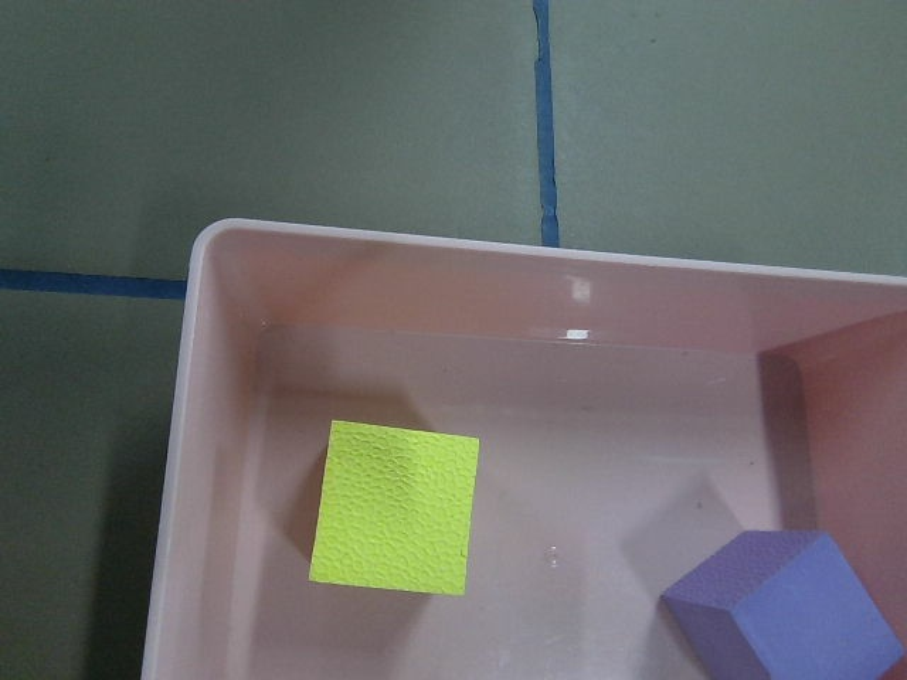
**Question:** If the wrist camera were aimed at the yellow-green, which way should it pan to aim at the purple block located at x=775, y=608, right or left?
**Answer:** right

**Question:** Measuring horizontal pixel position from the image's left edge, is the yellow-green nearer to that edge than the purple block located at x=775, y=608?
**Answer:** yes

